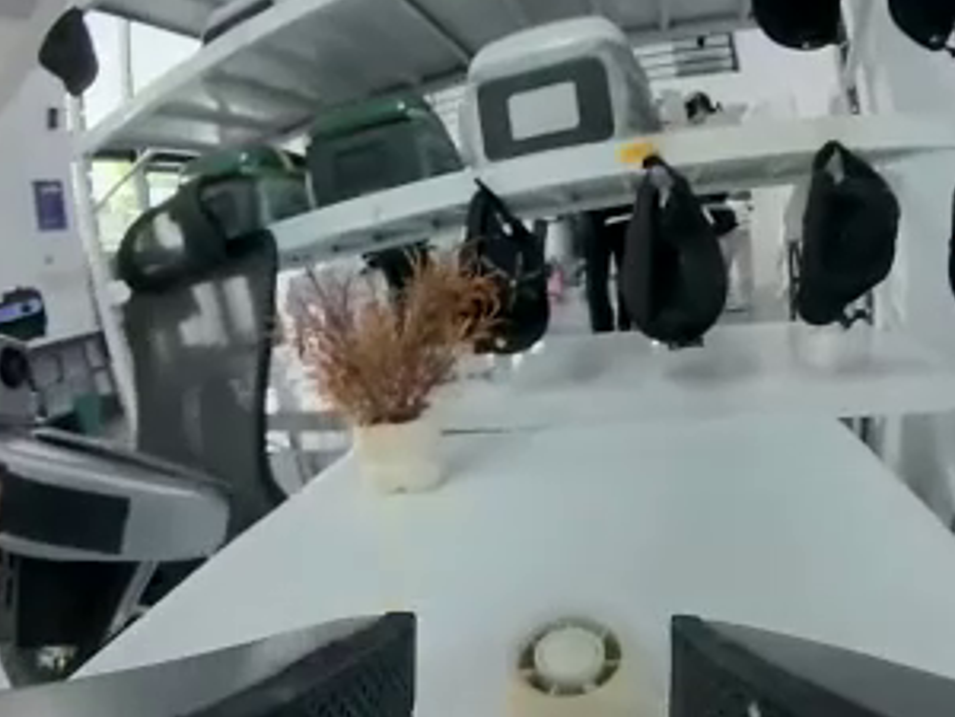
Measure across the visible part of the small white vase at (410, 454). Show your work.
Actual span ≈ 9.2 cm
Edges: (360, 467), (440, 447)
Span in the image = √((440 - 360)² + (467 - 447)²) = 82 px
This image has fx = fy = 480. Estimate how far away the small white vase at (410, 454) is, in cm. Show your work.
Distance from the camera = focal length × actual span / span in the image = 480 × 9.2 / 82 = 53.9 cm
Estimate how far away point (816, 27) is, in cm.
52.1
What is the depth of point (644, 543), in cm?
36.3
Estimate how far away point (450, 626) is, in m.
0.30
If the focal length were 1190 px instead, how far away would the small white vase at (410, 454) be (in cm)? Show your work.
Distance from the camera = focal length × actual span / span in the image = 1190 × 9.2 / 82 = 133.5 cm
